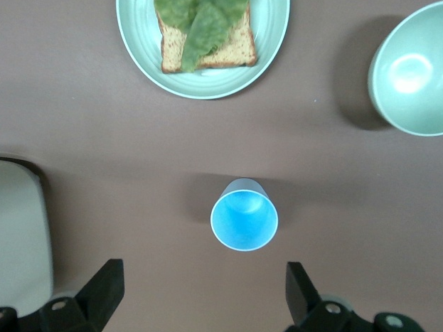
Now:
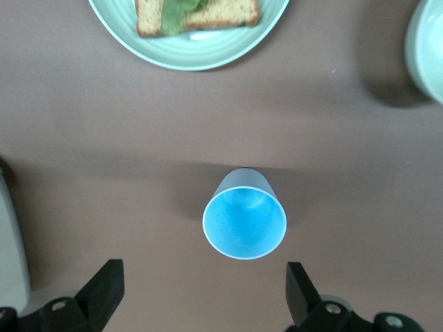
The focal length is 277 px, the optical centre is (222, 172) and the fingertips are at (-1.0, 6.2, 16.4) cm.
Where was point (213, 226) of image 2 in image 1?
[219, 224]
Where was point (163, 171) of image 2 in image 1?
[176, 180]
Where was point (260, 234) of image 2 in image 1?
[257, 231]
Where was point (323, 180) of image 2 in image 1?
[309, 188]
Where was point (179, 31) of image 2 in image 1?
[194, 69]
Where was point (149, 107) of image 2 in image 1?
[167, 127]
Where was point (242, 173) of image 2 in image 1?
[242, 181]
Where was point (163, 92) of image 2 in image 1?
[179, 115]
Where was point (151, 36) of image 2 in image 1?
[171, 72]
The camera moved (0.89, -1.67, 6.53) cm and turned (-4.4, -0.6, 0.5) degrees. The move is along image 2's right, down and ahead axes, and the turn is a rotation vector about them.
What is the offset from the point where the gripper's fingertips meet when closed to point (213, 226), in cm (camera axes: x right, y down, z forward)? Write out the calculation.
In image 1: (219, 224)
Lens distortion: small
Corrected for the turn = (219, 224) rotated by (4.4, 0.6, -0.5) degrees = (222, 202)
Disparity in y = 202 − 226 = -24 px
Pixels from centre = 202 − 172 = 30 px
Depth = (focal length × move down − pixels from centre × move ahead) ÷ disparity = (277 × (-1.67) − 30 × 6.53) ÷ (-24) = (-462.59 − 195.9) ÷ (-24) = -658.49 ÷ (-24) = 27.4 cm
Right of the camera = (x − centre x) × depth ÷ focal length = (213 − 222) × 27.4 ÷ 277 = -0.9 cm
Down from the camera = (y − centre y) × depth ÷ focal length = (226 − 172) × 27.4 ÷ 277 = 5.3 cm
Offset = (right, down, depth) − fingertips = (-0.9, 5.3, 27.4) − (-1.0, 6.2, 16.4) = (0.1, -0.9, 11.0) cm
If I closed now, would that point be between the fingertips? no
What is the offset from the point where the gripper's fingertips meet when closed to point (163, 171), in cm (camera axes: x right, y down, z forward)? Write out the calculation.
In image 1: (176, 180)
Lens distortion: small
Corrected for the turn = (176, 180) rotated by (4.4, 0.6, -0.5) degrees = (179, 159)
Disparity in x = 179 − 163 = 16 px
Pixels from centre = 179 − 222 = -43 px
Depth = (focal length × move right − pixels from centre × move ahead) ÷ disparity = (277 × 0.89 − (-43) × 6.53) ÷ 16 = (246.53 − (-280.79)) ÷ 16 = 527.32 ÷ 16 = 33.0 cm
Right of the camera = (x − centre x) × depth ÷ focal length = (163 − 222) × 33.0 ÷ 277 = -7.0 cm
Down from the camera = (y − centre y) × depth ÷ focal length = (171 − 172) × 33.0 ÷ 277 = -0.1 cm
Offset = (right, down, depth) − fingertips = (-7.0, -0.1, 33.0) − (-1.0, 6.2, 16.4) = (-6.0, -6.3, 16.6) cm
If I closed now, would that point be between the fingertips? no
